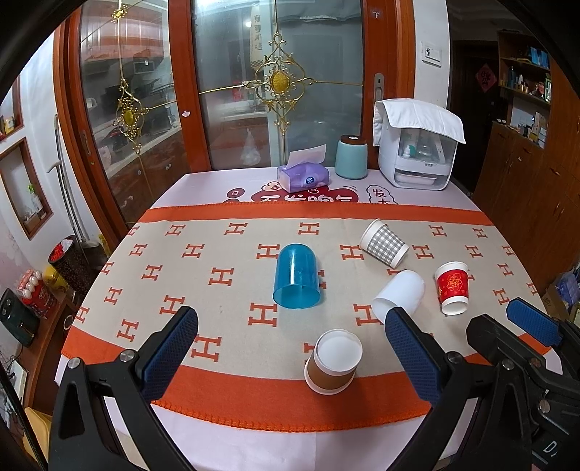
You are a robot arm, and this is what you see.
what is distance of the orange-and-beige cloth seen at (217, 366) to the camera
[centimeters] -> 28.4 centimeters.
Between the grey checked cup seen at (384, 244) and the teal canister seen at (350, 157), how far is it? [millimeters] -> 393 millimeters.
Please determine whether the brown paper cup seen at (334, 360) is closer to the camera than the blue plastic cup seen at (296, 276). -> Yes.
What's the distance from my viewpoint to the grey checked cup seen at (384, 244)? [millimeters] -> 393 millimeters.
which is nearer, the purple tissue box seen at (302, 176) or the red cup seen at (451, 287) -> The red cup.
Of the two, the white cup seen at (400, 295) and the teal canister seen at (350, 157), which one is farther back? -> The teal canister.
